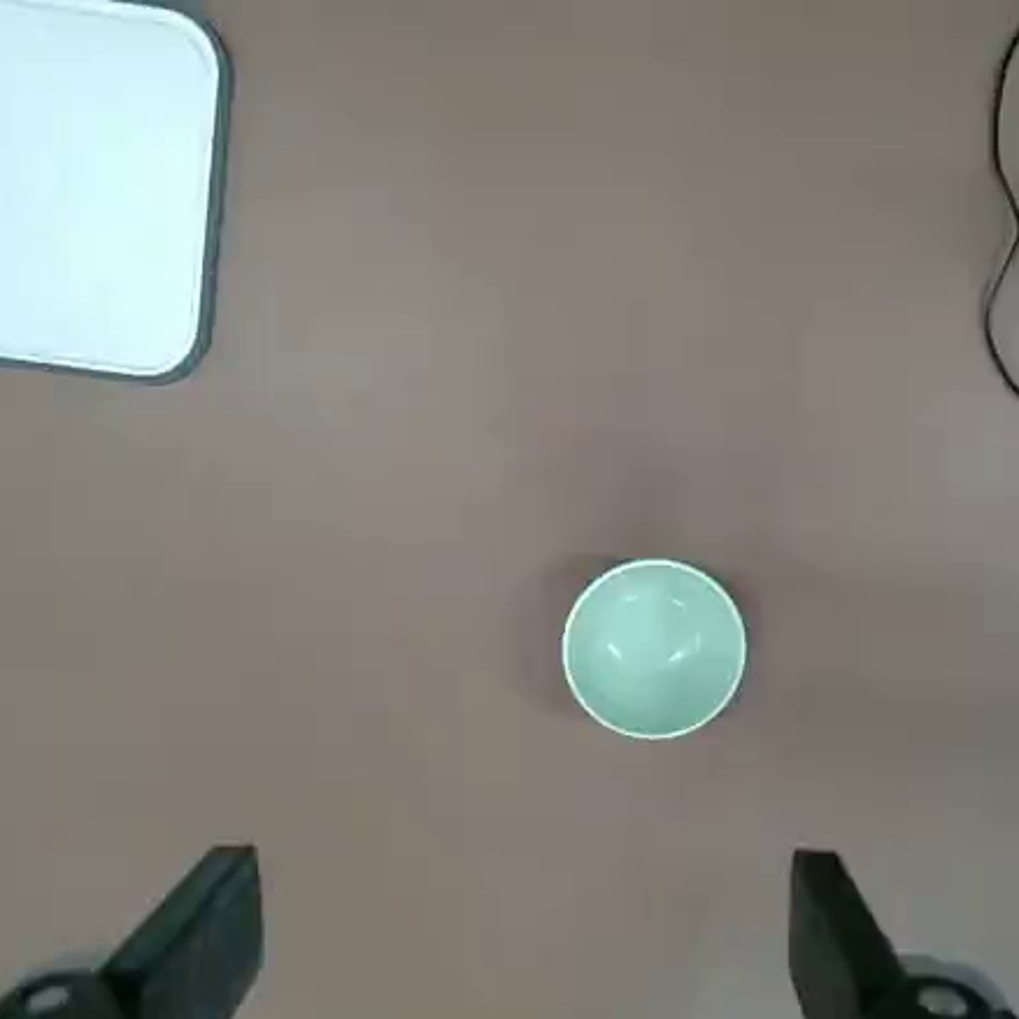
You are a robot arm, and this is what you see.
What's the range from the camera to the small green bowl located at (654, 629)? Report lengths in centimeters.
63.4 cm from the camera.
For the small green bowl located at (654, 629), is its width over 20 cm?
Nope
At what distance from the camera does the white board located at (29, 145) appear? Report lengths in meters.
0.600 m, roughly.
